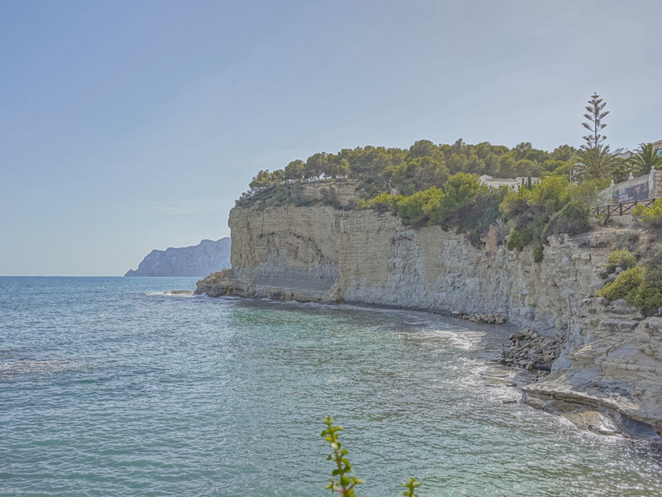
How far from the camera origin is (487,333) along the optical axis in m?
26.3

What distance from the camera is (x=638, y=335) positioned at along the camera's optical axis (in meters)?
12.0

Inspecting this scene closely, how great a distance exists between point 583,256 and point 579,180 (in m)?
18.3

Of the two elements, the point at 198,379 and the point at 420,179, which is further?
the point at 420,179

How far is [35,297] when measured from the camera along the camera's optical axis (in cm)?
6772

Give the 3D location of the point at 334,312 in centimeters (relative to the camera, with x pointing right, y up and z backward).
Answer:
(22, -519, -3875)

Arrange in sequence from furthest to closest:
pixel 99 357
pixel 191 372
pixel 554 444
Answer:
pixel 99 357
pixel 191 372
pixel 554 444

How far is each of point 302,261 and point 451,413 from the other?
42.7 m

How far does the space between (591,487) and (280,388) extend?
9142 millimetres

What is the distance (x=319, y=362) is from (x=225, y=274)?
4612 centimetres

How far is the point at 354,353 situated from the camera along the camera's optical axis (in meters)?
21.1

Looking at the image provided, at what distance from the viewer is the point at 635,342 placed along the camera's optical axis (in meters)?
12.0

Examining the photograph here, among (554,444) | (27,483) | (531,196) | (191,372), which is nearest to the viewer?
(27,483)

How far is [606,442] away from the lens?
10.7m

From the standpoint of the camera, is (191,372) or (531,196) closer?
(191,372)

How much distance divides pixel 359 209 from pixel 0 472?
135 feet

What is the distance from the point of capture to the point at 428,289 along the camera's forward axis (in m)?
40.2

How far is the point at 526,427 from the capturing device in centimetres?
1161

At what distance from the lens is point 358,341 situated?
2467cm

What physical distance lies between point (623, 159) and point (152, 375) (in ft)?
94.8

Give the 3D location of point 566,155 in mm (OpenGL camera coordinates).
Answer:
(24843, 9798, -52601)

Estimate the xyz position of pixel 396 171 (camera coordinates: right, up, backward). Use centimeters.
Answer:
(727, 858, -5476)

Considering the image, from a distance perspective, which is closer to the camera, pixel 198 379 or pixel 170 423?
pixel 170 423
